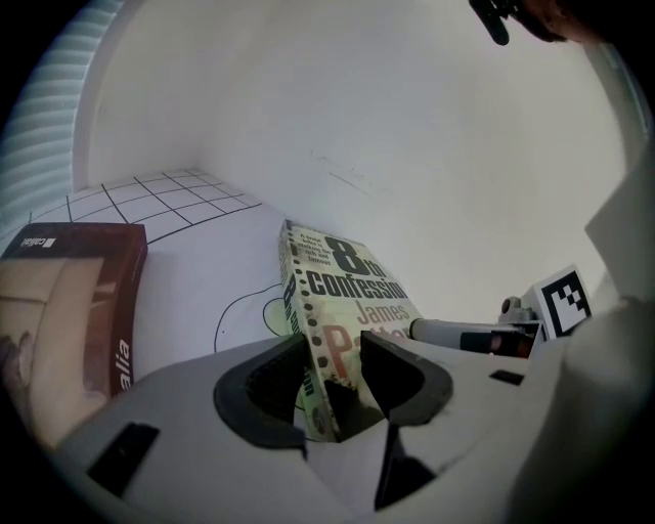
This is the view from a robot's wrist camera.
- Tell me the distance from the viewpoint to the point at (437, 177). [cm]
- 25.8 cm
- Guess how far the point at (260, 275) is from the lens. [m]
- 0.164 m
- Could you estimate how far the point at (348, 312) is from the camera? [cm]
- 12.4 cm
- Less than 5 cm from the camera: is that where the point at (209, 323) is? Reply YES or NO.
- NO
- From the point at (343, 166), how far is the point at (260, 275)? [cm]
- 25.5 cm
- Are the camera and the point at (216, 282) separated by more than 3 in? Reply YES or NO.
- YES
